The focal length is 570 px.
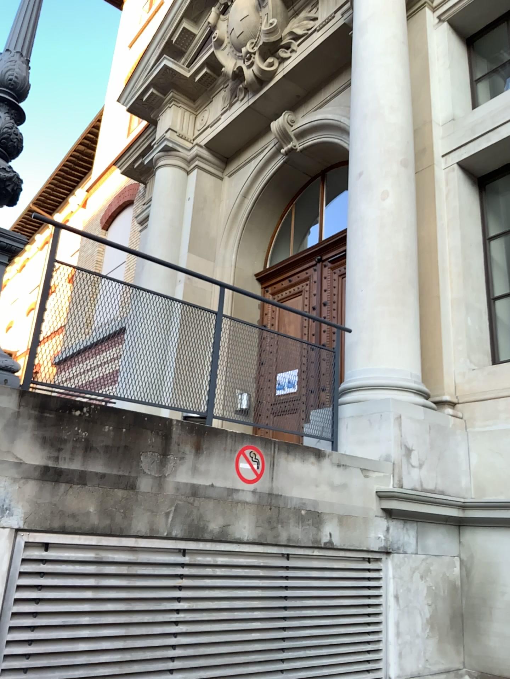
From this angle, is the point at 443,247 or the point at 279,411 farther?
the point at 443,247

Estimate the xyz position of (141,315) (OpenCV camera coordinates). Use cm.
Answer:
(-65, -10, 325)

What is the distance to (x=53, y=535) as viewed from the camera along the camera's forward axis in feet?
7.60

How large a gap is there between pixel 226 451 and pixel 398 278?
233 centimetres

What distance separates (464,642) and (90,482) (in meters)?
2.73

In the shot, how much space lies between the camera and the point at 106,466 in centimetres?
250

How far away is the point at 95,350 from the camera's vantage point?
3062 millimetres

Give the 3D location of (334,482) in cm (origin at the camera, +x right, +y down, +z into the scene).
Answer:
(48, 89, 336)

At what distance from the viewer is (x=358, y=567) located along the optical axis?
11.0 feet

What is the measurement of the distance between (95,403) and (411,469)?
2303mm

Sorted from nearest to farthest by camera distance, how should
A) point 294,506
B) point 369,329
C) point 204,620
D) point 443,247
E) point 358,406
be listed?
1. point 204,620
2. point 294,506
3. point 358,406
4. point 369,329
5. point 443,247

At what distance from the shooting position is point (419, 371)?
436 centimetres

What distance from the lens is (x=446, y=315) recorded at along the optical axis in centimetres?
470

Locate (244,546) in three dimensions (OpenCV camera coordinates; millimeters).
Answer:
(-49, 1095, 2896)

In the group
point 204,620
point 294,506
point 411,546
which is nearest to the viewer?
point 204,620

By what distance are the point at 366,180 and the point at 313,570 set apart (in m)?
3.18

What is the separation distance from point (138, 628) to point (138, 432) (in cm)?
84

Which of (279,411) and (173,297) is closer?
(173,297)

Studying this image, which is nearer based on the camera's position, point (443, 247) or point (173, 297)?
point (173, 297)

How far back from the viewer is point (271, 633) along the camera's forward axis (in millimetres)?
2893

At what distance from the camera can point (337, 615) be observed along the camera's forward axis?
10.5 ft

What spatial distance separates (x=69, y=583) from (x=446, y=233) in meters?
4.08

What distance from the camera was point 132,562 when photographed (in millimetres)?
2521
